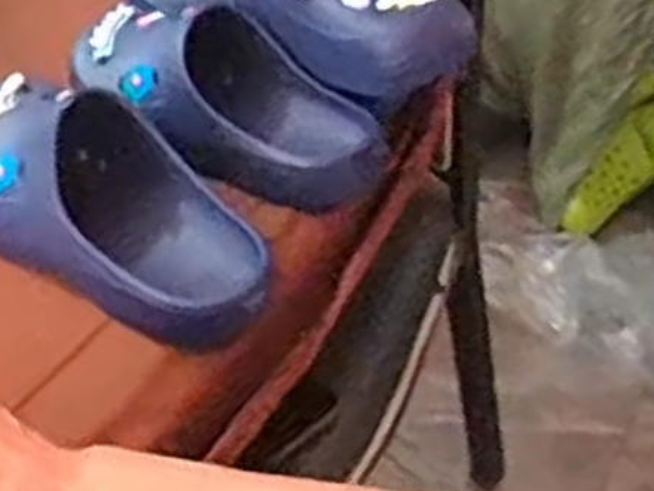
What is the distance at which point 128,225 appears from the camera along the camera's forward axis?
0.734 meters

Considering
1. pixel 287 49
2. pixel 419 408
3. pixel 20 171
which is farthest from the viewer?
pixel 419 408

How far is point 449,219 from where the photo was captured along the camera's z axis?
0.985 m

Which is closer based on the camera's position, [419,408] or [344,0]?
[344,0]

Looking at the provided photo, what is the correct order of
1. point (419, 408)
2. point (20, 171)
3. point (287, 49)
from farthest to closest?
point (419, 408) → point (287, 49) → point (20, 171)

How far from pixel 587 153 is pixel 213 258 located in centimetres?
96.6

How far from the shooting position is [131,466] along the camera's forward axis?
493 millimetres

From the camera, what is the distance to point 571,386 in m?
1.369

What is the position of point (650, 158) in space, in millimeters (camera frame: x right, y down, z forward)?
(462, -124, 1540)

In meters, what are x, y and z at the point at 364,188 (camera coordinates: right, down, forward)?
(0.026, -0.039, 0.742)

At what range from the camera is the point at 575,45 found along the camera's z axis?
1475 millimetres

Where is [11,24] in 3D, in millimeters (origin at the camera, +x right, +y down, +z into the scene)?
(-283, -199, 986)

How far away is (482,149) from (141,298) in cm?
103.5

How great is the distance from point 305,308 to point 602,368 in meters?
0.742

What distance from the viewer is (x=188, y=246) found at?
69.2 cm

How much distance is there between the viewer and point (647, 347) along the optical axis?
1393mm

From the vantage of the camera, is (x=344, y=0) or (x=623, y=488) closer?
(x=344, y=0)

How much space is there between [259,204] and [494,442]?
0.603m

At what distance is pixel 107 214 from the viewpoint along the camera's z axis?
2.461ft

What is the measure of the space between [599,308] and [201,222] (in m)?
0.863

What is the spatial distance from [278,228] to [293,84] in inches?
4.66

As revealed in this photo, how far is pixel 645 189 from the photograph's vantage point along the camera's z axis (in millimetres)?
1569

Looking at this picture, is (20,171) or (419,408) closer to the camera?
(20,171)
